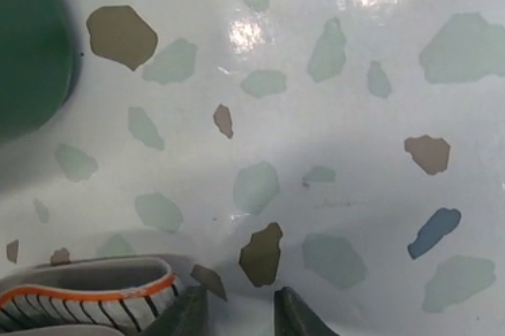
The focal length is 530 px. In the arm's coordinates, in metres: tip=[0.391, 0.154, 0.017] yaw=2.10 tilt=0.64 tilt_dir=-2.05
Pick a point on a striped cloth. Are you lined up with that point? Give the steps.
Striped cloth: at (39, 325)
Where the gripper would land if it went straight down: (247, 288)
Offset right in the picture ≈ -0.061 m
Offset up in the picture ≈ -0.015 m
Picture right, in the arm's axes = (cos(yaw), sin(yaw)) = (cos(2.10), sin(2.10)) = (-0.505, 0.863)
Picture up, in the arm's axes = (-sin(yaw), cos(yaw)) = (-0.863, -0.505)
Move = offset right · picture right + offset up · picture up = -0.061 · (-0.505, 0.863) + (-0.015) · (-0.863, -0.505) = (0.044, -0.045) m
Goal = tip + move = (0.391, 0.154) + (0.044, -0.045) = (0.435, 0.109) m
Distance to move = √(0.044² + (-0.045)²) = 0.063 m
Lined up (within 0.02 m)? 0.063 ≥ 0.02, so no
